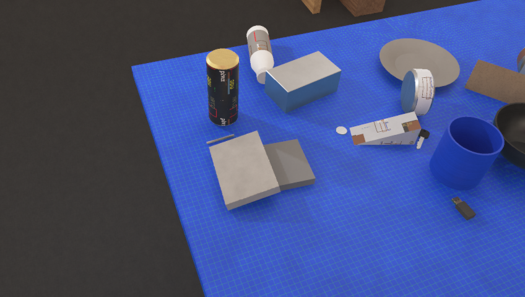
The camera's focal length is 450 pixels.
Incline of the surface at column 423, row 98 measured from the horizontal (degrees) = 62
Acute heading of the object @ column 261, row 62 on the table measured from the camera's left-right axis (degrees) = 84
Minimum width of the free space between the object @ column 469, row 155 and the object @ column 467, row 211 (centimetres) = 2.0
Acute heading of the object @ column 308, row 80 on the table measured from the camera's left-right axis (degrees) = 34
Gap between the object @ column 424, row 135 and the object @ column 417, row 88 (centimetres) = 2.5
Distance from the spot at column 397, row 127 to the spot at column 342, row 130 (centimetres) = 9.5
